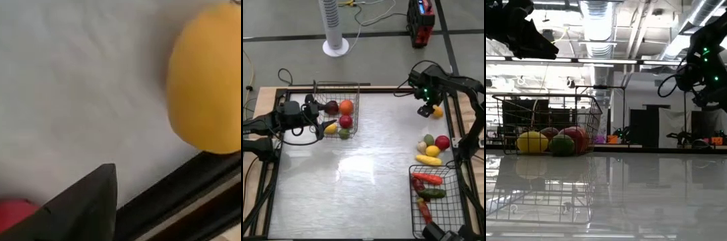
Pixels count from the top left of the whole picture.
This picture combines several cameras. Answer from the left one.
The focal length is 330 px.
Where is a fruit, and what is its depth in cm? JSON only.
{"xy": [222, 77], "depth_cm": 14.2}
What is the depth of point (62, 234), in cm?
6.2
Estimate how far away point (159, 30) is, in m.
0.169
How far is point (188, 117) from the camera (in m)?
0.158
